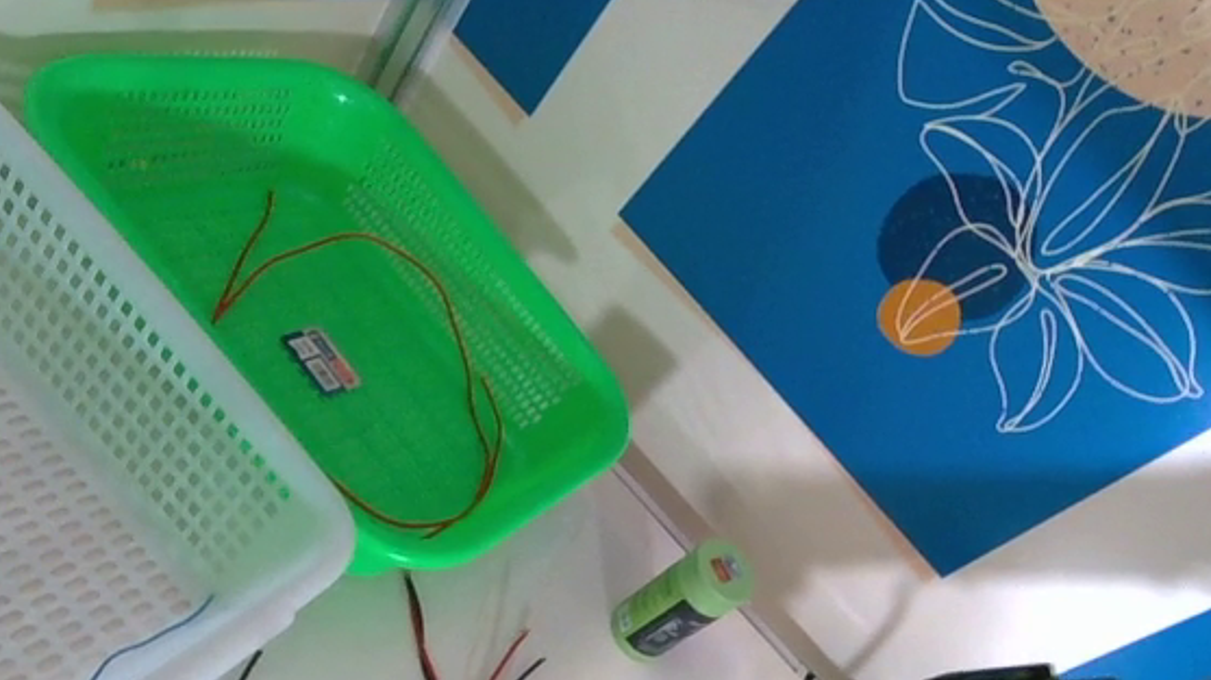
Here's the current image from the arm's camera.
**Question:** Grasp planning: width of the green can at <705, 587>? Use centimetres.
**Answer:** 4.5

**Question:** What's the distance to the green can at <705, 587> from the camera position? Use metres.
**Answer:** 0.577

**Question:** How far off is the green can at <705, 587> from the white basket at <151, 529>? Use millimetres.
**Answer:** 333

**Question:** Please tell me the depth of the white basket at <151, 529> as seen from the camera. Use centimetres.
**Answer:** 46.3

